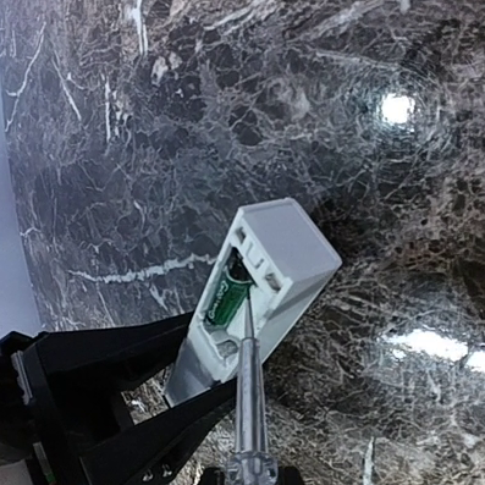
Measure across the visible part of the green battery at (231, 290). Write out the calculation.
True size ~ 1.1 cm
Opposite edges: (217, 285), (247, 297)
Size in the image = sqrt((247 - 217)**2 + (297 - 285)**2) = 32 px
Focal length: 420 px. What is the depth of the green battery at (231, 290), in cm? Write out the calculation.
Distance = focal length * true size / size in the image = 420 * 1.1 / 32 = 14.4 cm
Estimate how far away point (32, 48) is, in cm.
35.0
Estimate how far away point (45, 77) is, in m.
0.33
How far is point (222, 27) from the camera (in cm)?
14.7
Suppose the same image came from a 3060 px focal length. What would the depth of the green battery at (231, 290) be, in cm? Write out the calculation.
Distance = focal length * true size / size in the image = 3060 * 1.1 / 32 = 105.2 cm
